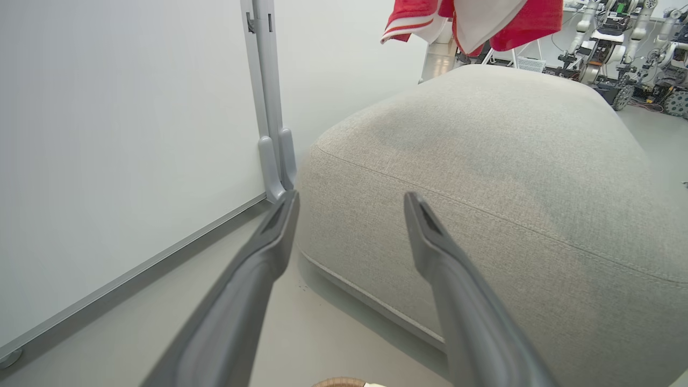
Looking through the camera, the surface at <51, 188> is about 38.6 centimetres away.
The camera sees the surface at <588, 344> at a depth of 26.6 centimetres.
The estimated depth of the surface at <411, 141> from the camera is 40.0 centimetres.
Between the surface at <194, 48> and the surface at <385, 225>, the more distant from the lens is the surface at <194, 48>.
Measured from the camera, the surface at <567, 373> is 28.8 centimetres away.
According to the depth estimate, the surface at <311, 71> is 73.6 centimetres from the camera.
